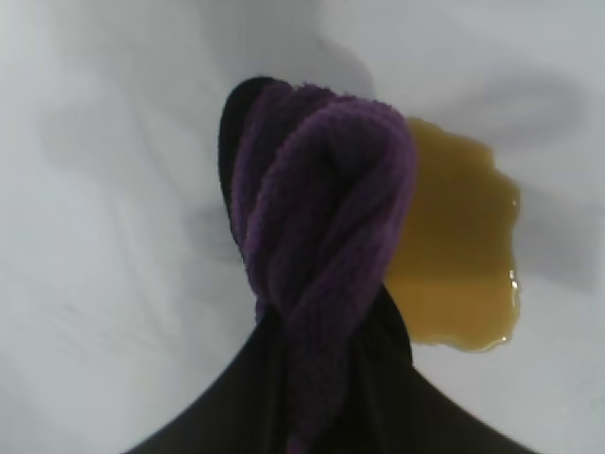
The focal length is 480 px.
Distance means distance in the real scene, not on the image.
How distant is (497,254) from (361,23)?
7.9 cm

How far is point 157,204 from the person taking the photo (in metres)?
0.190

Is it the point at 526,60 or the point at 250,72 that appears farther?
the point at 250,72

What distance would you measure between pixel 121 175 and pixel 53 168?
1.39 inches

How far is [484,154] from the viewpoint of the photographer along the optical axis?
0.138 m

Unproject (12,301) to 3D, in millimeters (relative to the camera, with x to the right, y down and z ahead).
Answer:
(-140, 41, 234)

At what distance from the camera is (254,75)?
0.162m

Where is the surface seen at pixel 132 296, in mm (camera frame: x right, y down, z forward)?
(-73, 34, 205)

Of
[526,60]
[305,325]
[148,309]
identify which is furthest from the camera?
[148,309]

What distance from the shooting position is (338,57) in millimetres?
150

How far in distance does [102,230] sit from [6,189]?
54 millimetres

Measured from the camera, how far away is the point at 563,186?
0.133 meters

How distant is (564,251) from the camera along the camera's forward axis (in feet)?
0.450

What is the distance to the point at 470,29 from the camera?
5.25 inches

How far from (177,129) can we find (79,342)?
0.115m

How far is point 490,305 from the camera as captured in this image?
0.148 metres

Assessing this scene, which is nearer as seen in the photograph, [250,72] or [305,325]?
[305,325]

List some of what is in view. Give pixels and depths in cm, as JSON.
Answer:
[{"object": "stain", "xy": [463, 266], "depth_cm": 14.6}]
